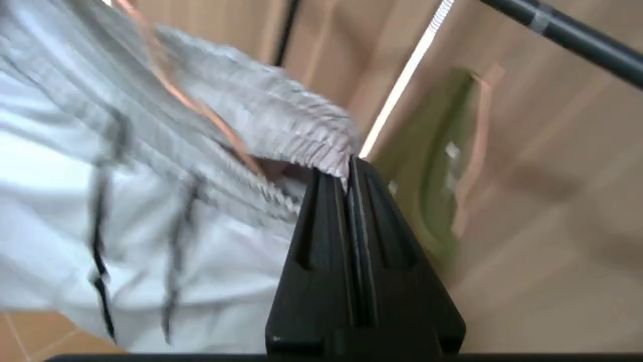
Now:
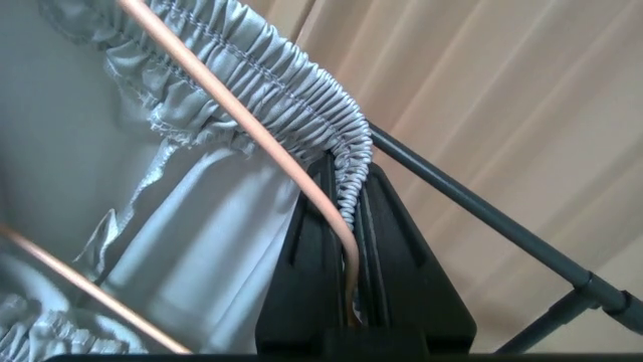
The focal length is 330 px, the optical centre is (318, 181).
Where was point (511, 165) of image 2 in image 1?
out of view
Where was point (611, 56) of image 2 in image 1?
out of view
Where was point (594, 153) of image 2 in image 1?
out of view
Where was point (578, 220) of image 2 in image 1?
out of view
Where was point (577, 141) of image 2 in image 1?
out of view
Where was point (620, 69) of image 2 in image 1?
out of view
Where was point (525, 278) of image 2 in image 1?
out of view
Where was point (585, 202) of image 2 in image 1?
out of view
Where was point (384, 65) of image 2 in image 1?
out of view
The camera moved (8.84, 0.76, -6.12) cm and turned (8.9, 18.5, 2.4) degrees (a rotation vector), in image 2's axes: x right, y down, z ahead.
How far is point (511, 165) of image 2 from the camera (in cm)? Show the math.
Match in image 1: out of view, so can't triangulate
Estimated depth ≈ 53.2 cm
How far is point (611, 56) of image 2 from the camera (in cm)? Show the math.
Match in image 1: out of view, so can't triangulate
Estimated depth ≈ 43.8 cm
